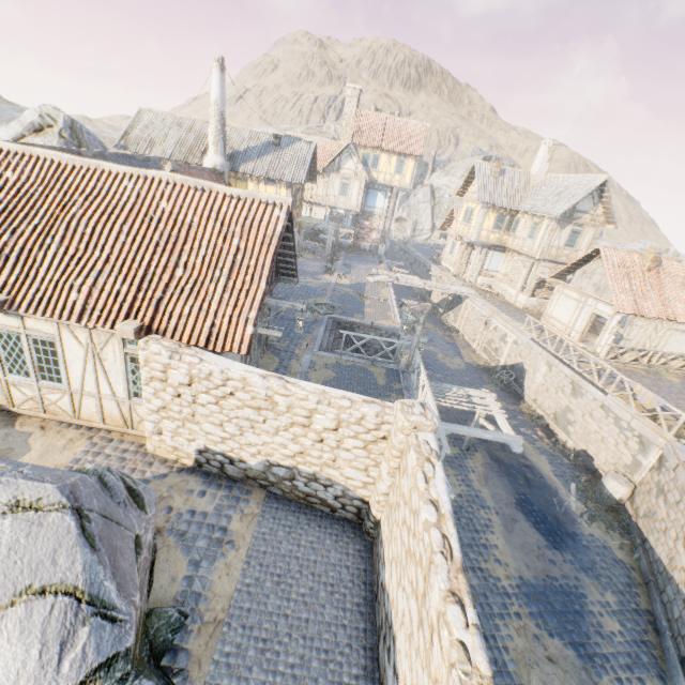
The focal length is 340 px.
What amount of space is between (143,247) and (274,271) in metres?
4.11

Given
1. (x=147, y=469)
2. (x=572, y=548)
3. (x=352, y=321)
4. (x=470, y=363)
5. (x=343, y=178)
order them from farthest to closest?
(x=343, y=178) → (x=470, y=363) → (x=352, y=321) → (x=572, y=548) → (x=147, y=469)

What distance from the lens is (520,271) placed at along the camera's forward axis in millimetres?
28219

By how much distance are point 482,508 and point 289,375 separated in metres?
8.76

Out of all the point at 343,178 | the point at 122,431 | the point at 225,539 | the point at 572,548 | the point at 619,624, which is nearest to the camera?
the point at 225,539

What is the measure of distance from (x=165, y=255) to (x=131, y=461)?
493cm

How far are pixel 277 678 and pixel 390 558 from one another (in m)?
2.33

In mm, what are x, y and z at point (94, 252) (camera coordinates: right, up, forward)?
(-5816, 2123, 8039)

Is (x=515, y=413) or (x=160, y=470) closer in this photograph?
(x=160, y=470)

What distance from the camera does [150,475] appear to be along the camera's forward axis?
7.78m

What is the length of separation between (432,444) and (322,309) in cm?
1400

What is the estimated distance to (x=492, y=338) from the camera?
24.8 meters

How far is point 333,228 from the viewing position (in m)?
28.7

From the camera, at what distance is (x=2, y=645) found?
3.03 m

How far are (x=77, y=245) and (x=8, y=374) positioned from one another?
3.55 meters

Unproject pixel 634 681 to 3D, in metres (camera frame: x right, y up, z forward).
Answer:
(7.42, -8.62, 8.72)

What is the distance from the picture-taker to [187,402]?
745 centimetres

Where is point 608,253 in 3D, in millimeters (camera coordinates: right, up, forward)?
(15374, 5166, 19797)

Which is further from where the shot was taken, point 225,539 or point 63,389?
point 63,389

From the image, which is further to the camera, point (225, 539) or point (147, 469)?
point (147, 469)

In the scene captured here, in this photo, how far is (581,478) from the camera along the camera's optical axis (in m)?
15.0

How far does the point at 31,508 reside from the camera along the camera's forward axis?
3771mm

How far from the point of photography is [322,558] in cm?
680
